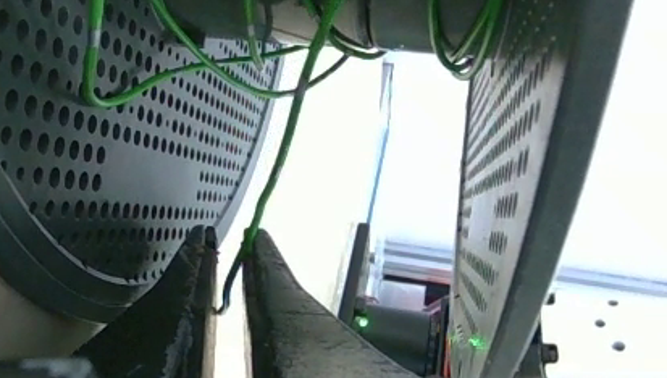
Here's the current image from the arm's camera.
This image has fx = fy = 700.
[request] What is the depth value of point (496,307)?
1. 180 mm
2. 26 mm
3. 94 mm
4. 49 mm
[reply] 3
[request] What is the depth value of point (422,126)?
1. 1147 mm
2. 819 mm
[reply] 2
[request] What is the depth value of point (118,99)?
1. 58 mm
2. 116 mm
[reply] 2
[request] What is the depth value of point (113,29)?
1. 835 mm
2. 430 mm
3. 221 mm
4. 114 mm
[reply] 4
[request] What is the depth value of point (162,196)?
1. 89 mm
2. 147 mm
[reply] 2
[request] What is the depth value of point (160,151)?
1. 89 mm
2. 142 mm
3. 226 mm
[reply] 2
